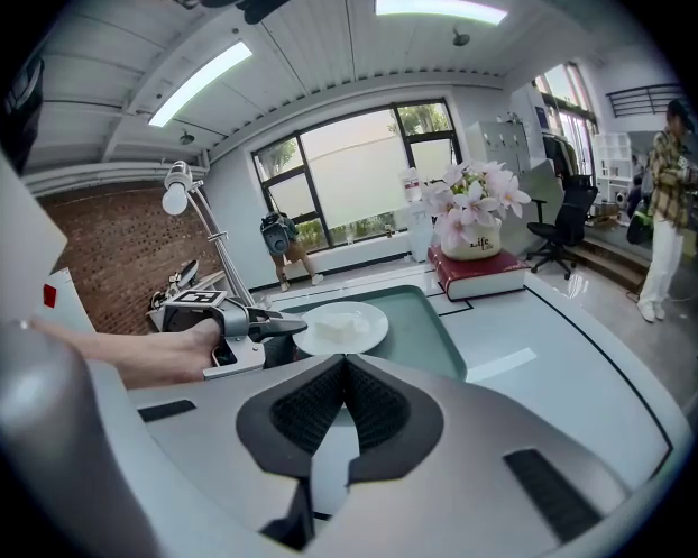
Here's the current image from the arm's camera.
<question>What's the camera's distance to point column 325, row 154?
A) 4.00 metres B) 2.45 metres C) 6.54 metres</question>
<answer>B</answer>
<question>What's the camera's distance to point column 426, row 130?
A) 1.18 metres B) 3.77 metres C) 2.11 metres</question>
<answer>C</answer>
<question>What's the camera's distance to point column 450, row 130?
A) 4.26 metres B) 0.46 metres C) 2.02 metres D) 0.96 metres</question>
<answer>C</answer>
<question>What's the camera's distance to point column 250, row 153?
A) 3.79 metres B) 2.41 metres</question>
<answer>B</answer>
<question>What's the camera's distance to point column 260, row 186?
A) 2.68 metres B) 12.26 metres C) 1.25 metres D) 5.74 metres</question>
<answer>A</answer>
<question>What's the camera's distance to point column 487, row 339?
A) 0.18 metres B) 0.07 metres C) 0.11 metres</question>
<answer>A</answer>
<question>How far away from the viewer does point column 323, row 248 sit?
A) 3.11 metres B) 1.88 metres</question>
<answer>A</answer>
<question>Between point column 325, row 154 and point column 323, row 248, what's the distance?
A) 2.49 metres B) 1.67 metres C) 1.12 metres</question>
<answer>B</answer>
